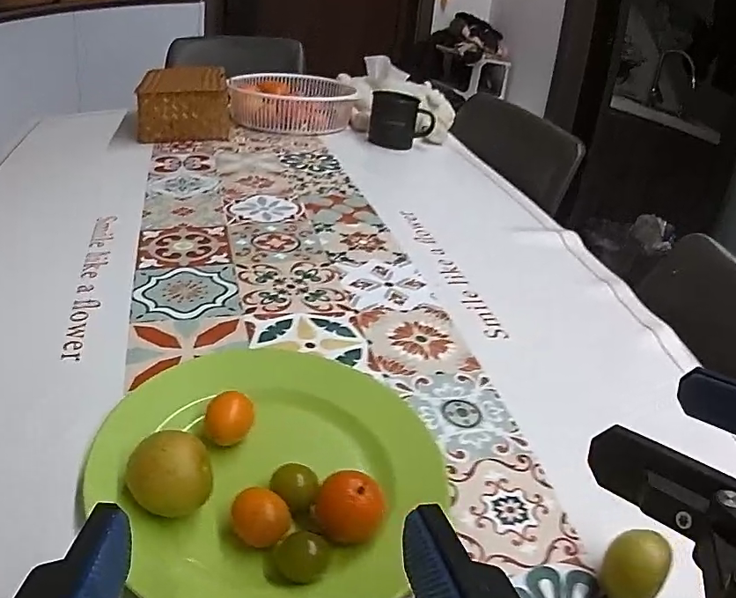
What depth would a depth sensor at the camera report for the surface at [148, 478]?
=> Roughly 10.0 inches
Which one is less deep in the scene, the surface at [147, 177] or the surface at [659, 99]?
=> The surface at [147, 177]
Straight-line distance, the surface at [148, 478] to the surface at [659, 99]?
=> Roughly 124.4 inches
Compute the norm of the vector from the surface at [147, 177] to the surface at [452, 102].
=> Roughly 61.8 inches
Tell me the distance between the surface at [362, 157] and the surface at [342, 346].
=> Roughly 20.5 inches
